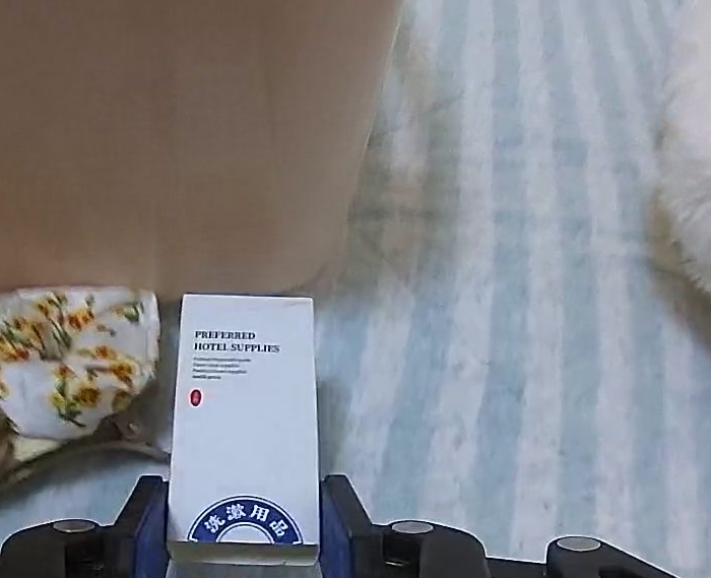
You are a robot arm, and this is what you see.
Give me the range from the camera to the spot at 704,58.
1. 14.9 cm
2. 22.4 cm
2.

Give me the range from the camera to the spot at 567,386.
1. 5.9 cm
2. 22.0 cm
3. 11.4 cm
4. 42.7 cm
2.

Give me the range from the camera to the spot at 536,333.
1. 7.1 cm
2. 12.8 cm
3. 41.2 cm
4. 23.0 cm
4.

